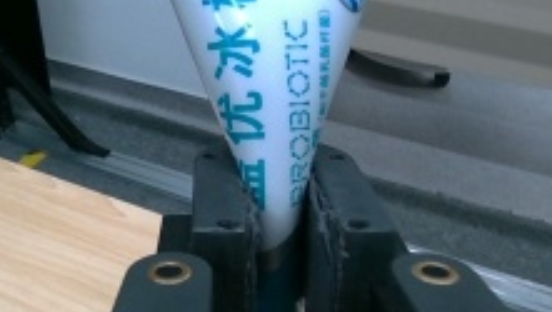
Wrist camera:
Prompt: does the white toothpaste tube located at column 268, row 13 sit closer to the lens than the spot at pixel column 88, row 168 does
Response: yes

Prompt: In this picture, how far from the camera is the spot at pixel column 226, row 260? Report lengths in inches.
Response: 3.0 in

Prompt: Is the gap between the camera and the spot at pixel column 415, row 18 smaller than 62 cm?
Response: no

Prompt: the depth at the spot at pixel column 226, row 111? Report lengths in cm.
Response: 8.3 cm

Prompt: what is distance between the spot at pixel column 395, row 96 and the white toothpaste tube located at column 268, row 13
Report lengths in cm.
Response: 179.8 cm

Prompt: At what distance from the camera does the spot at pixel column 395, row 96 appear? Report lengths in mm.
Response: 1823 mm

